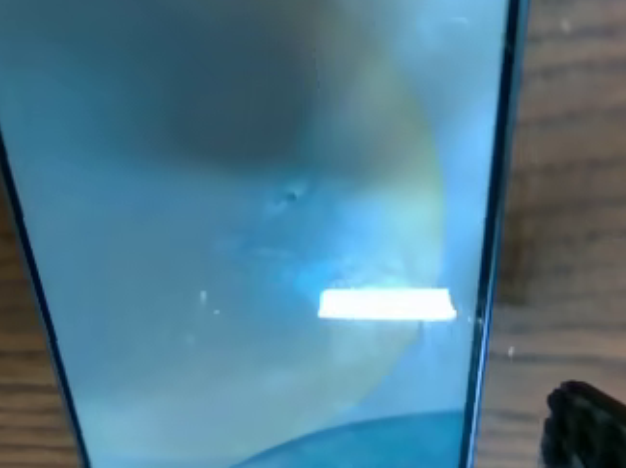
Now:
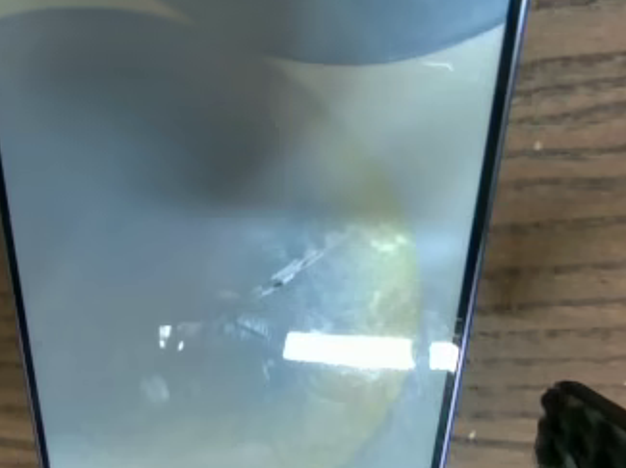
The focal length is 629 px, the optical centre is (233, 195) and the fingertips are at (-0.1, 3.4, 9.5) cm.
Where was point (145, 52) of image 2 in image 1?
out of view
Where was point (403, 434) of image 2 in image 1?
[436, 359]
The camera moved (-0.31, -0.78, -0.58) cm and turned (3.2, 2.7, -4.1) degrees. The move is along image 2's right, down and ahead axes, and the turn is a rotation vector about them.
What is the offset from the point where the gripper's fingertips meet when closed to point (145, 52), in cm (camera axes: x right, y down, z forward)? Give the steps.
Match in image 1: out of view, so can't triangulate
Depth ≈ 8.7 cm
Right of the camera = (x - centre x) * depth / focal length = (145 - 233) * 8.7 / 629 = -1.2 cm
Down from the camera = (y - centre y) * depth / focal length = (52 - 195) * 8.7 / 629 = -2.0 cm
From the fingertips = (right, down, depth) - fingertips = (-1.2, -2.0, 8.7) - (-0.1, 3.4, 9.5) = (-1.1, -5.4, -0.8) cm
Between the fingers? no
